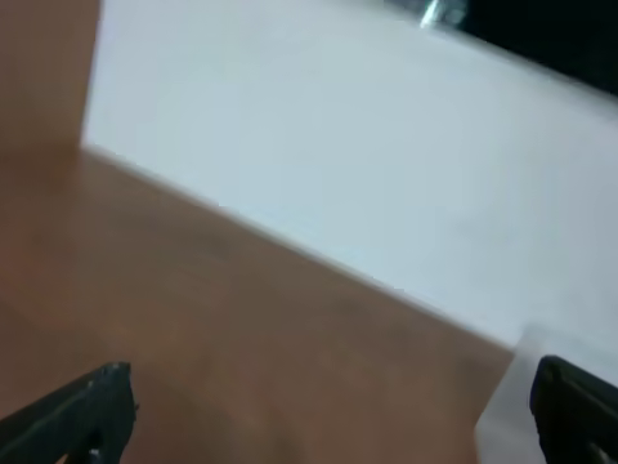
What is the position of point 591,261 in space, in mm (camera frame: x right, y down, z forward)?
(409, 42, 584)

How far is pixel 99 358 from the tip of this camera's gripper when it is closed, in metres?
0.341

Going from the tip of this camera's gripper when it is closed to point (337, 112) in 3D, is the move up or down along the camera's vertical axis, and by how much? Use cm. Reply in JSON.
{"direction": "up", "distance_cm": 20.6}

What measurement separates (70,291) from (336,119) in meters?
0.402

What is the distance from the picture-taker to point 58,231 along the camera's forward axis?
506 mm

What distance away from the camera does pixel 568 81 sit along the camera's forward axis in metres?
0.518

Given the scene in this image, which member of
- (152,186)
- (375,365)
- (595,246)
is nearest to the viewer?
(375,365)

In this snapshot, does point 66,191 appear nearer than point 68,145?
Yes

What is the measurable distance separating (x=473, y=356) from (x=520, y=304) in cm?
11.7

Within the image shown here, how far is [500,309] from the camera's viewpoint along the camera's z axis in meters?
0.646

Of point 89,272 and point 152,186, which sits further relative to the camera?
point 152,186

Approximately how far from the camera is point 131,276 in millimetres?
482

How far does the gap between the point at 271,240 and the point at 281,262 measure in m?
0.064

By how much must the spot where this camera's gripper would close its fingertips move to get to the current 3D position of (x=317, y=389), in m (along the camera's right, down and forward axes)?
(0.006, 0.129, 0.337)

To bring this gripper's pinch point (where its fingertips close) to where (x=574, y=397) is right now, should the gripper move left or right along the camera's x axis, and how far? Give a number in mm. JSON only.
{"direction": "right", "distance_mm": 49}

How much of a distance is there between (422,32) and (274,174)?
0.956ft

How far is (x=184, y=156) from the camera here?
2.270 feet

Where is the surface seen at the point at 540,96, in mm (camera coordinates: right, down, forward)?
(301, -177, 529)

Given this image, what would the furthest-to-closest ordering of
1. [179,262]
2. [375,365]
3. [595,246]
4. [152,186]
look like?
[152,186]
[595,246]
[179,262]
[375,365]

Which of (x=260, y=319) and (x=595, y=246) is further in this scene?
(x=595, y=246)

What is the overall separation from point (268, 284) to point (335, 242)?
154mm

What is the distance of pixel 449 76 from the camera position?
54.9 centimetres

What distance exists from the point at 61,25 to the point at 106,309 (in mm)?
434

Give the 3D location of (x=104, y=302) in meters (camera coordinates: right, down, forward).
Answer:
(-0.208, 0.072, 0.432)

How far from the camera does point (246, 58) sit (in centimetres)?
61.0

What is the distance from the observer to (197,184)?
0.705m

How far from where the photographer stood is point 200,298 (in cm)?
49.3
